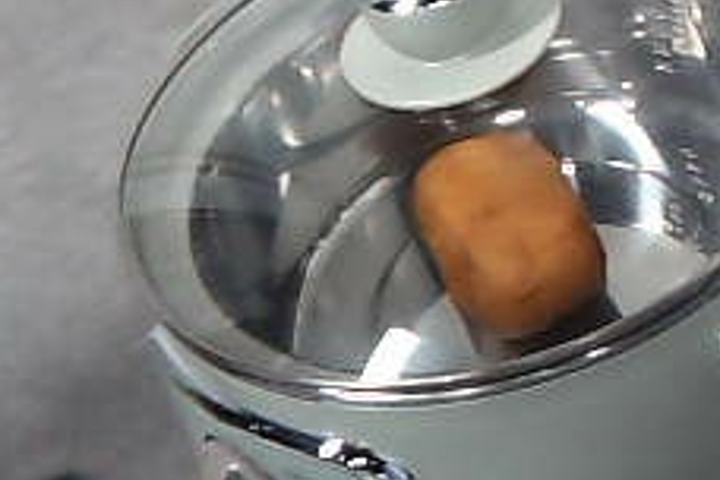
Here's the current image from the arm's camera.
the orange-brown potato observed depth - 46.7 cm.
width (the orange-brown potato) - 5.3 cm.
